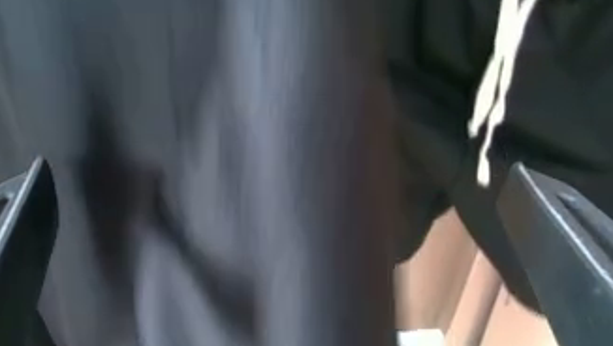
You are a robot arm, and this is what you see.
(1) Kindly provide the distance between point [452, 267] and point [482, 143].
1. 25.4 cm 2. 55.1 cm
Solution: 2
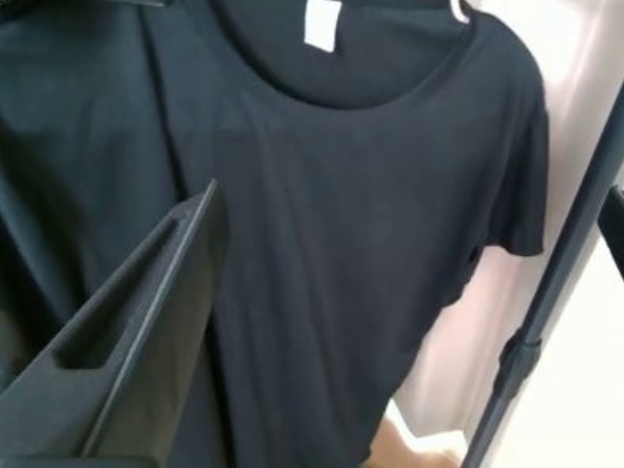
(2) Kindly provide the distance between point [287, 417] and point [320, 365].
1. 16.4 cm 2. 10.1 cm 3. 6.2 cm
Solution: 2
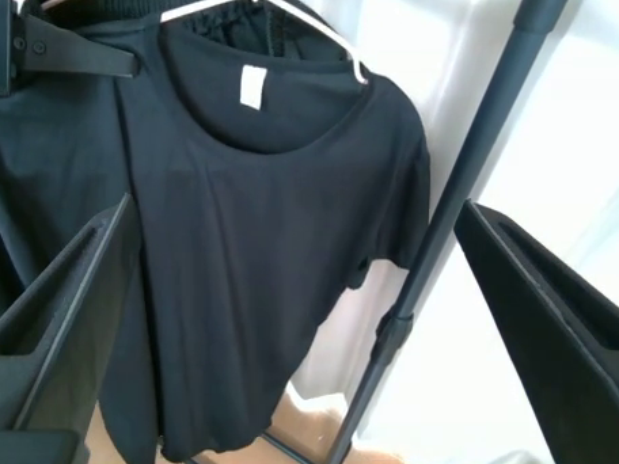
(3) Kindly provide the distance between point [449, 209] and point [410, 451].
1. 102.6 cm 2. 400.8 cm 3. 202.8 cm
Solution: 1
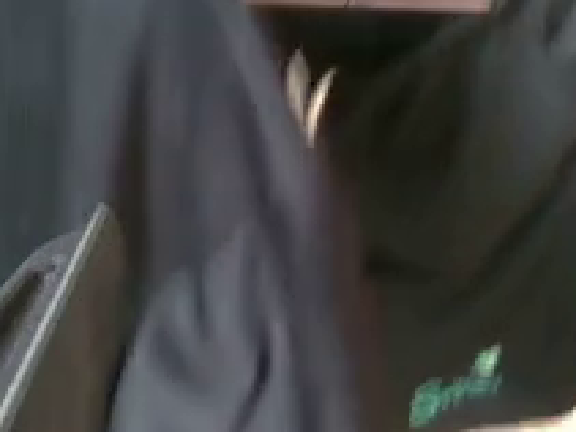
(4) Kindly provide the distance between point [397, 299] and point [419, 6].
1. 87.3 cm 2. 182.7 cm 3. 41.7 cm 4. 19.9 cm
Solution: 4
